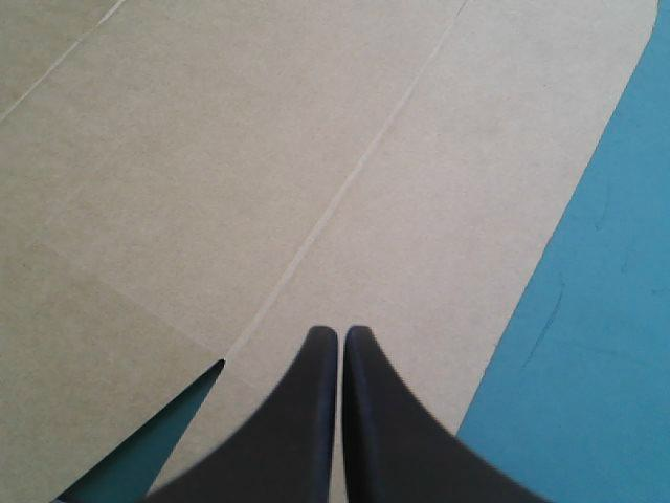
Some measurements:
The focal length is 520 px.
lens-to-spot at (x=484, y=447) distance (cm)	21.8
lens-to-spot at (x=470, y=321) distance (cm)	23.8
lens-to-spot at (x=650, y=220) distance (cm)	25.3
lens-to-spot at (x=37, y=294) distance (cm)	25.0
lens-to-spot at (x=450, y=171) distance (cm)	26.7
